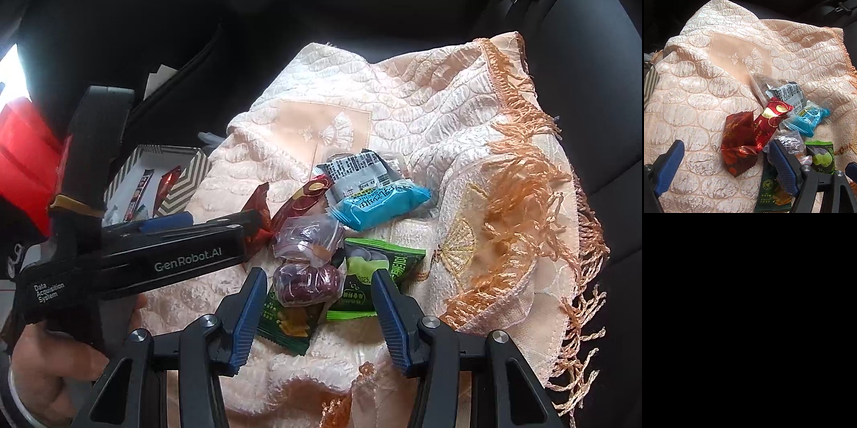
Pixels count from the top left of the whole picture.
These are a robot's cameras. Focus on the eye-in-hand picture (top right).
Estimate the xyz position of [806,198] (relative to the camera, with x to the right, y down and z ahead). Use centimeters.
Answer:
(3.2, 4.7, 5.1)

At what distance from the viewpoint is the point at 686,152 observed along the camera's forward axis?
5.04 inches

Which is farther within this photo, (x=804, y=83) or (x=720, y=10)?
(x=720, y=10)

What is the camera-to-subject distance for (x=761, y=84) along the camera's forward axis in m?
0.208

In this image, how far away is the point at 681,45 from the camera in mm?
180

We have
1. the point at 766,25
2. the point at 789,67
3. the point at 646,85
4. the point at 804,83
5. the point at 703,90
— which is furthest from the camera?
the point at 766,25

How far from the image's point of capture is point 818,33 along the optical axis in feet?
0.829

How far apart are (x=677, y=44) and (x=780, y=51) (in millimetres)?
233

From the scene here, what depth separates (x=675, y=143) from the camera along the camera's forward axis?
93mm

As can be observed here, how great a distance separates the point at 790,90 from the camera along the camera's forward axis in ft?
0.630

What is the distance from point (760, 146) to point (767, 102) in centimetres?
6.8

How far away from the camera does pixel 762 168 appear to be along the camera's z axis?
15.0 cm

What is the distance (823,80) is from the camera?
22.9 centimetres

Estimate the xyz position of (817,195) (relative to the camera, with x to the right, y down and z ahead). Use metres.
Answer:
(0.107, 0.129, 0.139)

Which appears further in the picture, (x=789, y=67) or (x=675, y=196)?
(x=789, y=67)

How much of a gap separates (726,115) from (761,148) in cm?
6.2

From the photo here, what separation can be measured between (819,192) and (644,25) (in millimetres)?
633

